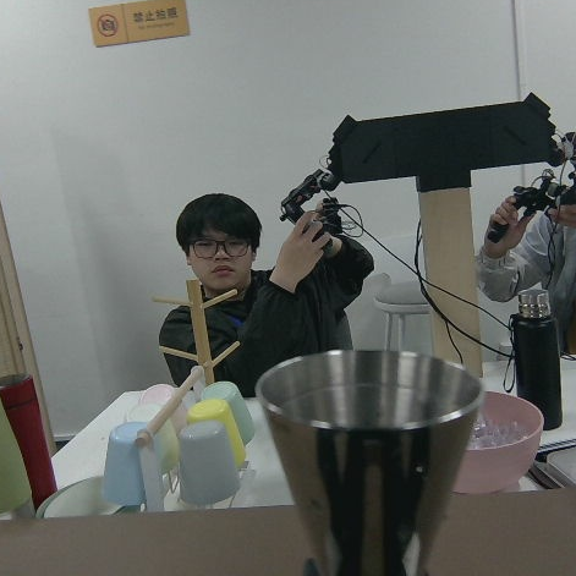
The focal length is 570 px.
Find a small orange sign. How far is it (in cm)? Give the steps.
Pixel: (158, 18)
Edges: (92, 27), (187, 15)
Size in the image = √((187 − 92)² + (27 − 15)²) = 96 px
Actual size ≈ 41.5 cm
Depth = focal length × actual size ÷ size in the image = 570 × 41.5 ÷ 96 = 246.4 cm
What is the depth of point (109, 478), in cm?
55.3
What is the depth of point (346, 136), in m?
1.17
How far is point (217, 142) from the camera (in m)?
2.49
